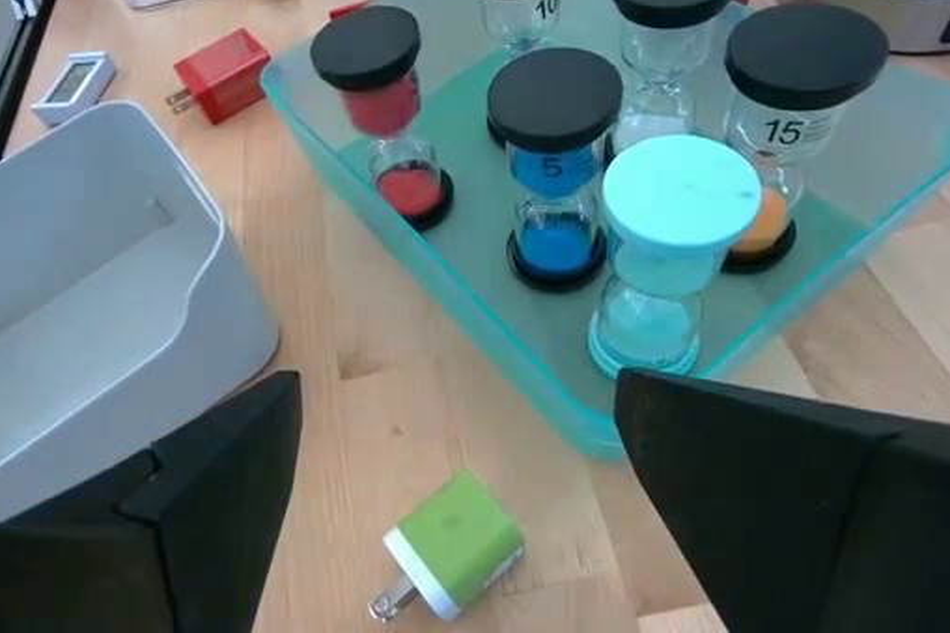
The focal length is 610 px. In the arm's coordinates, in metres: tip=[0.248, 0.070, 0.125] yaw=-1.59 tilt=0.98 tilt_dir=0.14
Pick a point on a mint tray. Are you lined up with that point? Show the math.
Mint tray: pixel (917, 126)
Spot straight below the gripper: (517, 540)
Error right in the picture ≈ 0.166 m
Error up in the picture ≈ 0.138 m
Picture right, in the arm's axes = (cos(yaw), sin(yaw)) = (cos(-1.59), sin(-1.59)) = (-0.019, -1.000)
Picture up, in the arm's axes = (-sin(yaw), cos(yaw)) = (1.000, -0.019)
Move = error right × picture right + error up × picture up = 0.166 × (-0.019, -1.000) + 0.138 × (1.000, -0.019) = (0.135, -0.169) m
Goal = tip + move = (0.248, 0.070) + (0.135, -0.169) = (0.383, -0.099) m
Length of the move = √(0.135² + (-0.169)²) = 0.216 m
Lined up (within 0.02 m)? 0.216 ≥ 0.02, so no
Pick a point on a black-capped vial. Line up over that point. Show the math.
Black-capped vial: pixel (555, 90)
Spot straight below the gripper: (517, 540)
Error right in the picture ≈ 0.030 m
Error up in the picture ≈ 0.132 m
Picture right, in the arm's axes = (cos(yaw), sin(yaw)) = (cos(-1.59), sin(-1.59)) = (-0.019, -1.000)
Picture up, in the arm's axes = (-sin(yaw), cos(yaw)) = (1.000, -0.019)
Move = error right × picture right + error up × picture up = 0.030 × (-0.019, -1.000) + 0.132 × (1.000, -0.019) = (0.131, -0.033) m
Goal = tip + move = (0.248, 0.070) + (0.131, -0.033) = (0.379, 0.037) m
Length of the move = √(0.131² + (-0.033)²) = 0.135 m
Lined up to begin with (within 0.02 m)? 0.135 ≥ 0.02, so no
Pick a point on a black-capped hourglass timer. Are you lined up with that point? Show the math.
Black-capped hourglass timer: pixel (364, 51)
Spot straight below the gripper: (517, 540)
Error right in the picture ≈ -0.039 m
Error up in the picture ≈ 0.171 m
Picture right, in the arm's axes = (cos(yaw), sin(yaw)) = (cos(-1.59), sin(-1.59)) = (-0.019, -1.000)
Picture up, in the arm's axes = (-sin(yaw), cos(yaw)) = (1.000, -0.019)
Move = error right × picture right + error up × picture up = -0.039 × (-0.019, -1.000) + 0.171 × (1.000, -0.019) = (0.172, 0.036) m
Goal = tip + move = (0.248, 0.070) + (0.172, 0.036) = (0.420, 0.106) m
Length of the move = √(0.172² + 0.036²) = 0.176 m
Lined up (within 0.02 m)? 0.176 ≥ 0.02, so no
